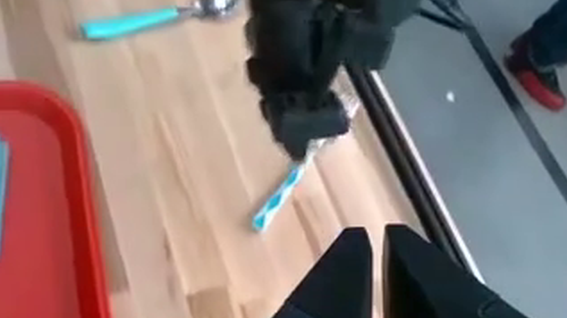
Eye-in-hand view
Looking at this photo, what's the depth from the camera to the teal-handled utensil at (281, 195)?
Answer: Approx. 0.611 metres
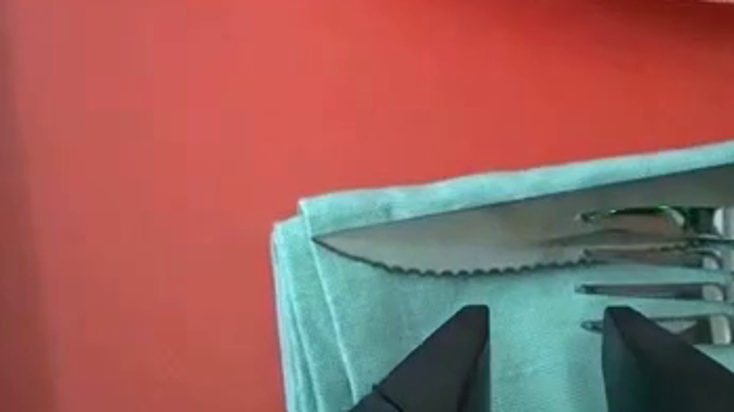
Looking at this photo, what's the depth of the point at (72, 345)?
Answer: Approx. 0.135 metres
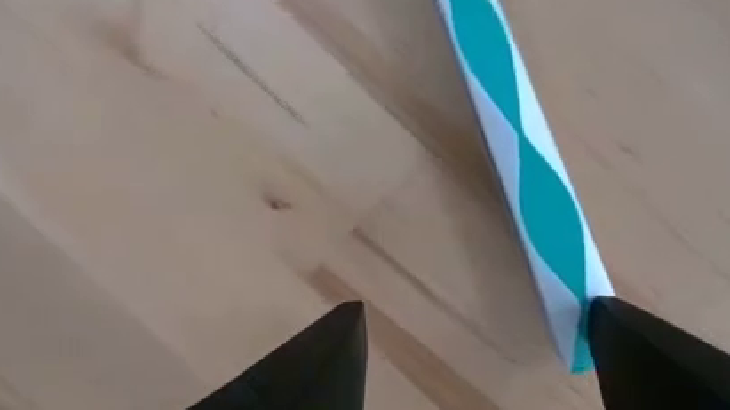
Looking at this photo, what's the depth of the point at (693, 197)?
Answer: Approx. 0.103 metres
